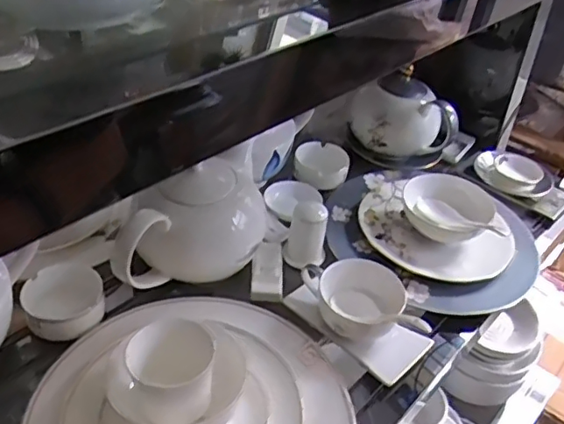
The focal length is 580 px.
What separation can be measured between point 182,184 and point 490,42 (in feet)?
2.626

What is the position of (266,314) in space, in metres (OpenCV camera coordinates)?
(-0.016, 0.106, 0.602)

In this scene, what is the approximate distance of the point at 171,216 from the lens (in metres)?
0.583

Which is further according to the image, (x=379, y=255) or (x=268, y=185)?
(x=268, y=185)

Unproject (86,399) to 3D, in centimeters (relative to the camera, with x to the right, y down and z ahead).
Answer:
(-16.3, 15.6, 48.5)

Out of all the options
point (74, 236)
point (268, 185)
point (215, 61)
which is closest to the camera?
point (215, 61)

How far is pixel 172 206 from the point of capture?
583mm

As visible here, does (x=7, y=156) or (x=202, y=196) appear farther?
(x=202, y=196)

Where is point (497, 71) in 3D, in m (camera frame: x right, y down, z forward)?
(0.375, -0.244, 1.010)

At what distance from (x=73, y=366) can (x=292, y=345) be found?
0.202m

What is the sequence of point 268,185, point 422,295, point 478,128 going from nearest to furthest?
point 422,295 → point 268,185 → point 478,128

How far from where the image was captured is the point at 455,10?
239.5 centimetres

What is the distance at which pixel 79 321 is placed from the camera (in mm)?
565

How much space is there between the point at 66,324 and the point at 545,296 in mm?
1439

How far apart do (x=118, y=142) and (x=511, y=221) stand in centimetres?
51.4

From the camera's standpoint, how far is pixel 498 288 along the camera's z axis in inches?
26.45

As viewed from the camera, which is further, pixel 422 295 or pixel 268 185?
pixel 268 185

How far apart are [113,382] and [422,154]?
58.0 centimetres

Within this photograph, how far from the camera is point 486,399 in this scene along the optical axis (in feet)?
3.162

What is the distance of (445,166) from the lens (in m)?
0.918

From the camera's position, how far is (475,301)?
2.158 ft

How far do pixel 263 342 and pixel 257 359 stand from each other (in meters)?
0.022

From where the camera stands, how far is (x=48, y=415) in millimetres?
477
